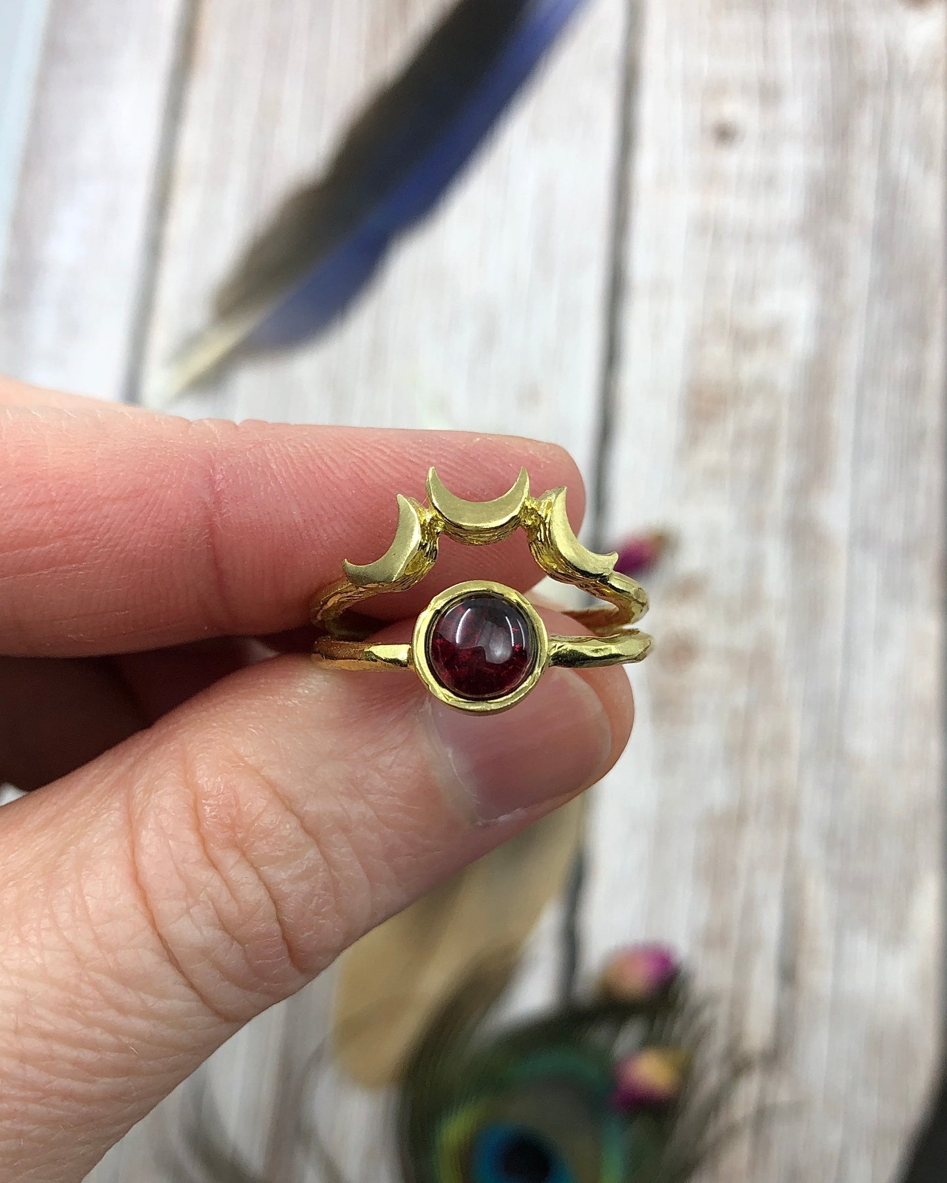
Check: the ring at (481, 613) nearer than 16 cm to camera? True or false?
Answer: True
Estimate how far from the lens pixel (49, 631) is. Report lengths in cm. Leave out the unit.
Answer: 8.9
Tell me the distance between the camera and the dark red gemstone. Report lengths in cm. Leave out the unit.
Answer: 7.3
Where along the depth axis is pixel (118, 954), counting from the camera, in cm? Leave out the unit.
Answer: 7.5
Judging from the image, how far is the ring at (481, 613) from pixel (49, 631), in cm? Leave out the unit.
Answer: 3.3
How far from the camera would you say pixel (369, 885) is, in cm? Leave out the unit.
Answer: 8.1
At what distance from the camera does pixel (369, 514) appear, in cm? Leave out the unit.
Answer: 8.9
